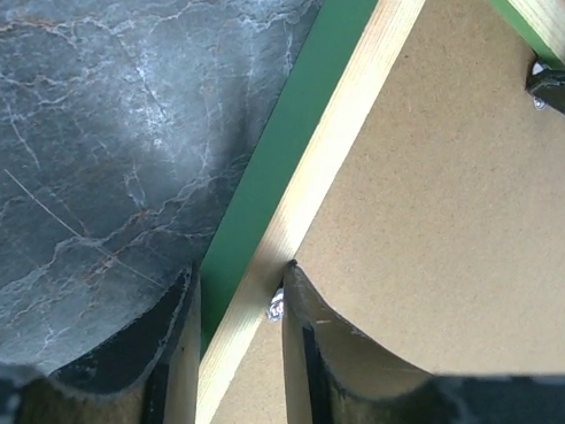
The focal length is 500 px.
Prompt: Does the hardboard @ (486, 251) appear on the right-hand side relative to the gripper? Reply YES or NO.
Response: YES.

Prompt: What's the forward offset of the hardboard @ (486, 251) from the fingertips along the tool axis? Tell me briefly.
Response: Estimated 4.5 centimetres.

